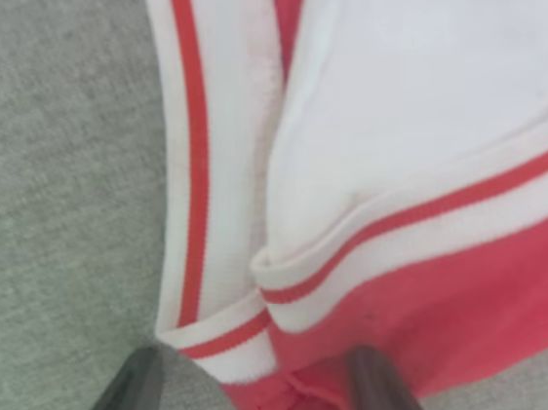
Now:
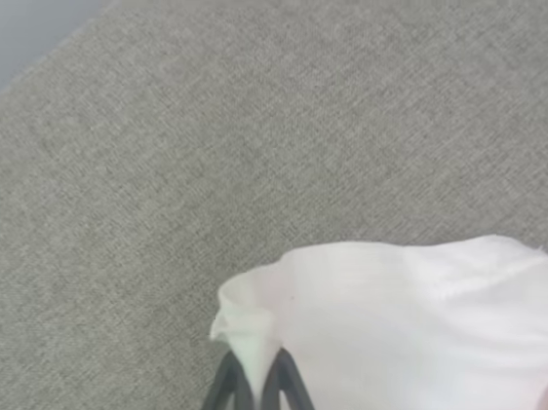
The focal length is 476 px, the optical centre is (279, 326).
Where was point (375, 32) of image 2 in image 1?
out of view
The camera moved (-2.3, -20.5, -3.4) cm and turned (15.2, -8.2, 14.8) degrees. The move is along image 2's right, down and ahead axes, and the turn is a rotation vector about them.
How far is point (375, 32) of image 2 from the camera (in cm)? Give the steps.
Same point in image 1: out of view, so can't triangulate
Depth by eye ≈ 17.5 cm
